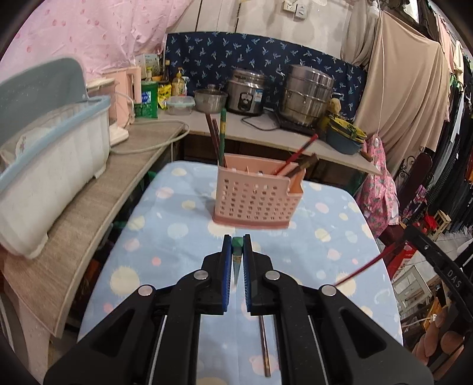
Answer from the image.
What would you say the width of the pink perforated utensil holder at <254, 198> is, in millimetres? Just about 181 mm.
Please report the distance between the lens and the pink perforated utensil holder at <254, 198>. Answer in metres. Looks like 0.363 m.
